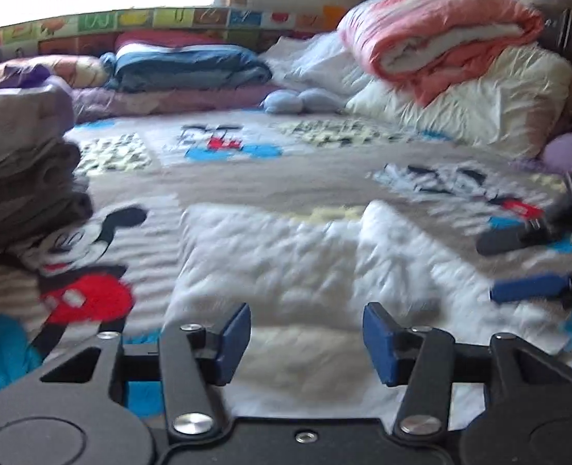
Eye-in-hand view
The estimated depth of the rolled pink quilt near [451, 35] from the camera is 36 in.
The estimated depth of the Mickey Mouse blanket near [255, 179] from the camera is 23 in.
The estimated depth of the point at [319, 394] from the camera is 9 in.
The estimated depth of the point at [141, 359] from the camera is 4 in.
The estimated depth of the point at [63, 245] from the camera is 15 in.
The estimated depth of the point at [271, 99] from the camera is 45 in.
